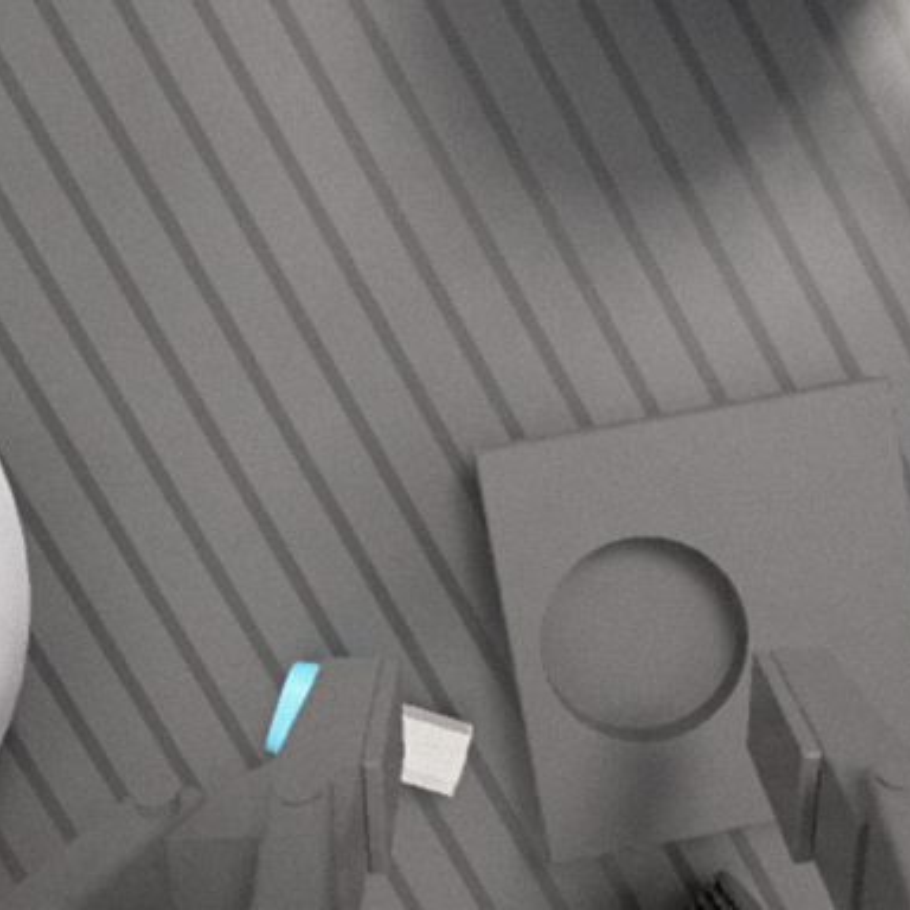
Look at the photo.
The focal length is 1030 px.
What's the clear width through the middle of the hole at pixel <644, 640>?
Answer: approximately 38 mm
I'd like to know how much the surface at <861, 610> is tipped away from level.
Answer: approximately 0°
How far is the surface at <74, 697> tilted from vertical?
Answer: approximately 90°
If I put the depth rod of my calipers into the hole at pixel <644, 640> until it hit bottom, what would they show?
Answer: approximately 8 mm
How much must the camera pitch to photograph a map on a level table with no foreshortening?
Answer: approximately 4°
